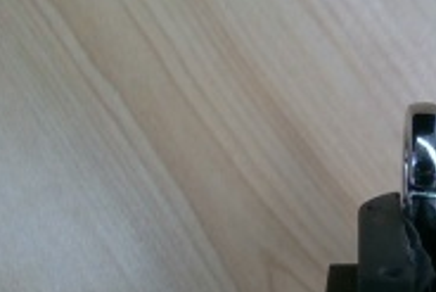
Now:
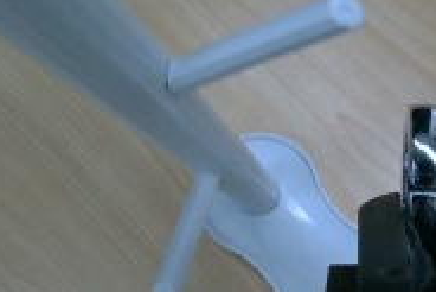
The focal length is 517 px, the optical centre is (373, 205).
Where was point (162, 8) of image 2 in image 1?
out of view
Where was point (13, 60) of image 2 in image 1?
out of view
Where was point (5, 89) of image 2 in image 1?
out of view
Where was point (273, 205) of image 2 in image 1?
out of view
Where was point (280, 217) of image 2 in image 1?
out of view
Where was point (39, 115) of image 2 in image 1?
out of view
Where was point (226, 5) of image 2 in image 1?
out of view
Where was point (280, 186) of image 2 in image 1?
out of view
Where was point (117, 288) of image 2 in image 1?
out of view
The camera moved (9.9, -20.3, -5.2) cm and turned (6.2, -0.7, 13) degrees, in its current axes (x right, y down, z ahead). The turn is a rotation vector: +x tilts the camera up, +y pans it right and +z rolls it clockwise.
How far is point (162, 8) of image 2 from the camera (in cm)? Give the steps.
Same point in image 1: out of view, so can't triangulate
Depth ≈ 27.7 cm
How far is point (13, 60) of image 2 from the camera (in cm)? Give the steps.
Same point in image 1: out of view, so can't triangulate
Depth ≈ 27.4 cm
